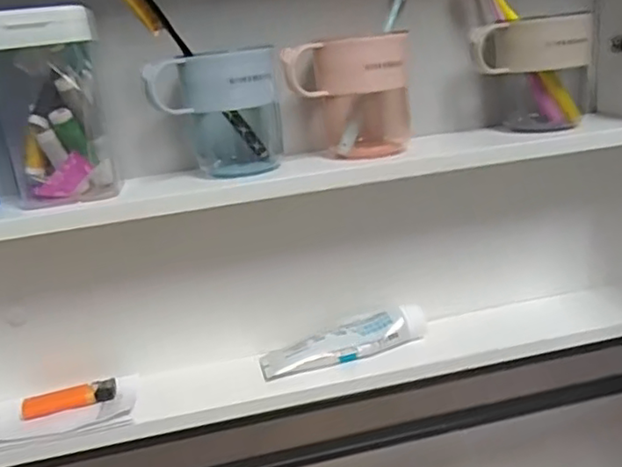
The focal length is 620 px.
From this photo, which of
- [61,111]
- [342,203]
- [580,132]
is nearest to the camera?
[61,111]

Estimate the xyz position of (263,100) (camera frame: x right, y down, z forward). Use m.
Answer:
(-0.039, -0.110, 0.513)

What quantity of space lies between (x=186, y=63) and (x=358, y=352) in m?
0.304

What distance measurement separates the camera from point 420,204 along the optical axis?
0.646 m

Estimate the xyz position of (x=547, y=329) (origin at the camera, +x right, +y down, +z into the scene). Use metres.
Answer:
(0.255, 0.104, 0.668)

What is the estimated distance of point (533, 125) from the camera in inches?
23.34

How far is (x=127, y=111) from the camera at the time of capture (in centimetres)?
56.1

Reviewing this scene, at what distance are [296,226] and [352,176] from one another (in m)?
0.129

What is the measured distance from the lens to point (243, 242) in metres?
0.671

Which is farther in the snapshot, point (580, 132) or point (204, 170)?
point (580, 132)

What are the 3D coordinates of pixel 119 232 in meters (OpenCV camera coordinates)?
(-0.198, -0.001, 0.643)

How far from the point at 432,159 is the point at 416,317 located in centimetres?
15.7

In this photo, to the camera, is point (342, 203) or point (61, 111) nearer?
point (61, 111)

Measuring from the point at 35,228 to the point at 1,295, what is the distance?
13.4 cm

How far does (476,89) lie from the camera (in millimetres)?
606

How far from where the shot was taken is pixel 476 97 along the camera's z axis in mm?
609

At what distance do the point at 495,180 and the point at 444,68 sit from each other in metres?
0.130

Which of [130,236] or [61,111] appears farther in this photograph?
[130,236]

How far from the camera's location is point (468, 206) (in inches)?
25.74

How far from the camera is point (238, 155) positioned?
1.840 feet

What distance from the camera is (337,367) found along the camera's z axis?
1.972ft

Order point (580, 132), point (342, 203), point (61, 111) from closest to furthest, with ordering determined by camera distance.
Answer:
1. point (61, 111)
2. point (580, 132)
3. point (342, 203)

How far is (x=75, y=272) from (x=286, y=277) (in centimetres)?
21.7
